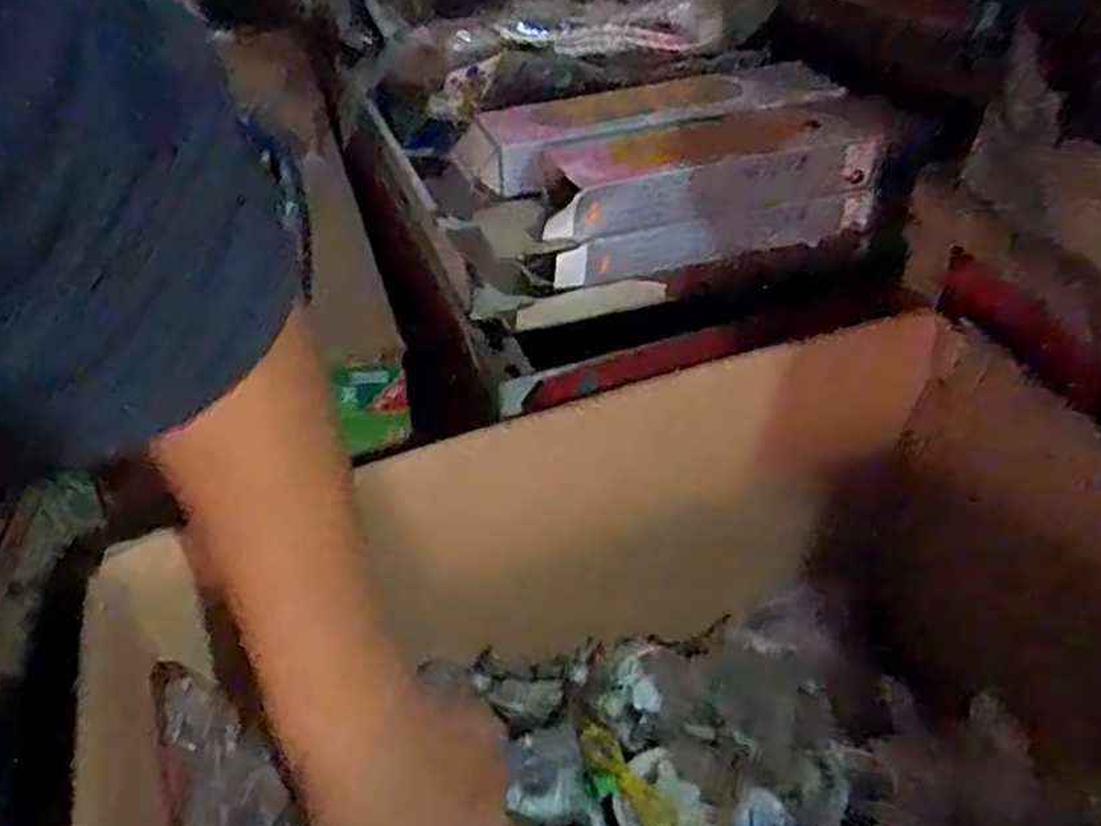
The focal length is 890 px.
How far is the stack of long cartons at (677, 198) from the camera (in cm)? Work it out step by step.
Endpoints: (506, 198), (893, 113)
Actual size ~ 24.2 cm
Apparent size = sqrt((893 - 506)**2 + (198 - 113)**2) = 396 px
Depth = focal length * actual size / apparent size = 890 * 24.2 / 396 = 54.4 cm
